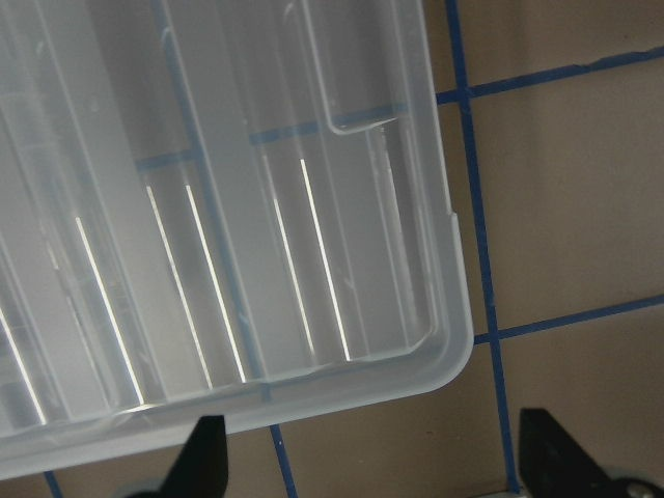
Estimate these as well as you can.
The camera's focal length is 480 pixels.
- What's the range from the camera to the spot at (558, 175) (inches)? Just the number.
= 17.8
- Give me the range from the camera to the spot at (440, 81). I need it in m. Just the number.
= 0.428
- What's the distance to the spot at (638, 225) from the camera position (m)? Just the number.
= 0.469
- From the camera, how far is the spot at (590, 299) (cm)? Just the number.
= 48.7
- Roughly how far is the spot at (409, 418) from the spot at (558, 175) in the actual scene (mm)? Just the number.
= 287
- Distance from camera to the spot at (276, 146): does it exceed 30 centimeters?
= yep
